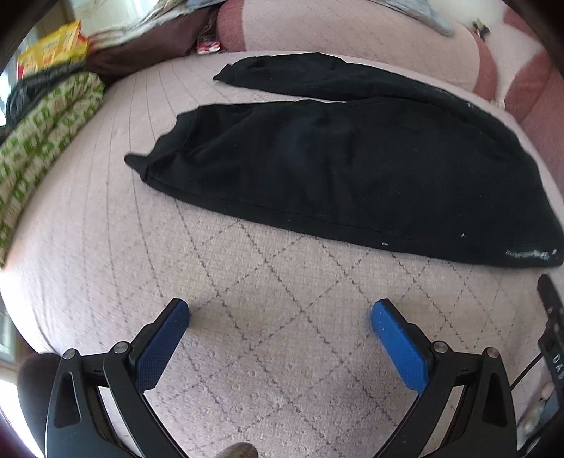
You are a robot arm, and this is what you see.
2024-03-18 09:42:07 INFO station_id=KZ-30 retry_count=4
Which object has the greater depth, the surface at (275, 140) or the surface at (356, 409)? The surface at (275, 140).
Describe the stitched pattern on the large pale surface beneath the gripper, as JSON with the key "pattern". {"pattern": "diamond quilting"}
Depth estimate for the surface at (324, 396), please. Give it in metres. 0.086 meters.
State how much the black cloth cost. The photo doesn't show what the black cloth cost, so I can't tell.
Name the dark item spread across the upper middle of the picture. a piece of black fabric
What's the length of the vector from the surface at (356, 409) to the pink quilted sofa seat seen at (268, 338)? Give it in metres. 0.062 meters.
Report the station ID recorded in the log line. The station ID in the log line is KZ-30.
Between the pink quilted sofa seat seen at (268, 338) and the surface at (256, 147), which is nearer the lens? The pink quilted sofa seat seen at (268, 338).
